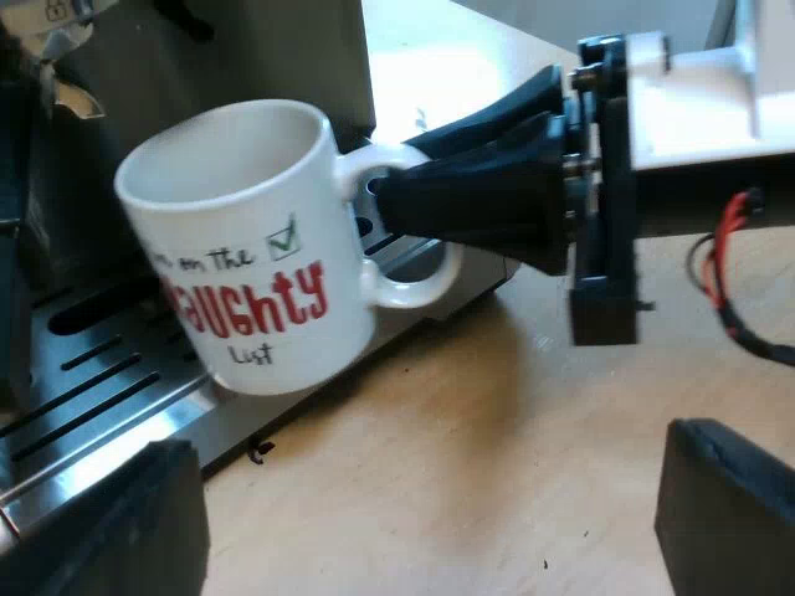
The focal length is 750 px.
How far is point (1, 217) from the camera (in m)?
0.182
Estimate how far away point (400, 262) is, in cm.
39.1
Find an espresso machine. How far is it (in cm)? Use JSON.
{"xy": [103, 373], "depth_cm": 33.3}
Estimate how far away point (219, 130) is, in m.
0.306
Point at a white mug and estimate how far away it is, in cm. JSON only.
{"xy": [236, 198], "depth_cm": 24.5}
